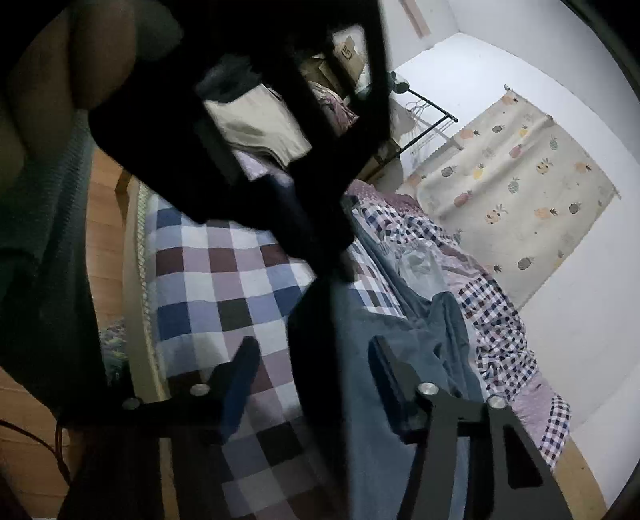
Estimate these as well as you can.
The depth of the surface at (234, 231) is 21.8 centimeters.
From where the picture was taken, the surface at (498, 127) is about 116.5 centimeters away.
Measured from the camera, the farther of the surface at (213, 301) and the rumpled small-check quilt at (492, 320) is the rumpled small-check quilt at (492, 320).
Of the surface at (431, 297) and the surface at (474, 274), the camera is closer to the surface at (431, 297).
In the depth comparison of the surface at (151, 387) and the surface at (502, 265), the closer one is the surface at (151, 387).
